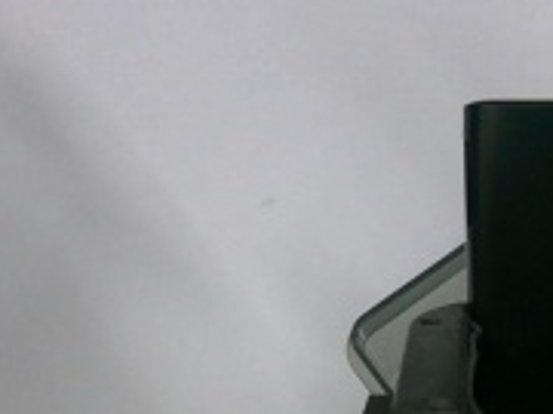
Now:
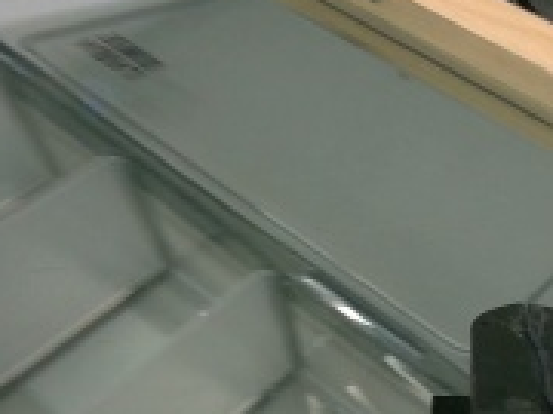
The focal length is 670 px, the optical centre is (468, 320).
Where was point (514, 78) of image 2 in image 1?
out of view
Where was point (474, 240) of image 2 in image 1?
out of view
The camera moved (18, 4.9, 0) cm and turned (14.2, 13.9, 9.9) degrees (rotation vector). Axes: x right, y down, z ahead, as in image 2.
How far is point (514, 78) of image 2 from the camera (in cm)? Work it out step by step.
In image 1: out of view, so can't triangulate
Depth by eye: about 24.3 cm
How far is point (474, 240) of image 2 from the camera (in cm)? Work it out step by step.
In image 1: out of view, so can't triangulate
Depth by eye: about 20.0 cm
